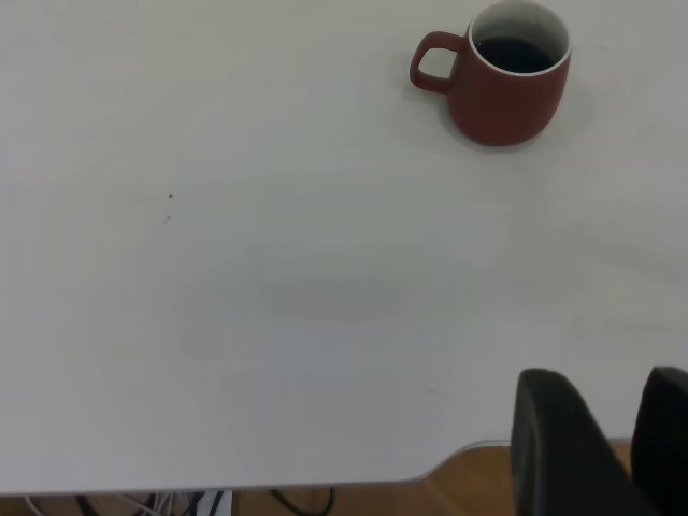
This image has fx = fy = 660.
camera depth of the spot at (113, 135) - 0.58 m.
camera-to-spot at (176, 18) distance - 0.64 m.
the red cup at (511, 91) range from camera - 0.51 m.
line length the red cup at (511, 91) to the spot at (86, 92) - 0.37 m.
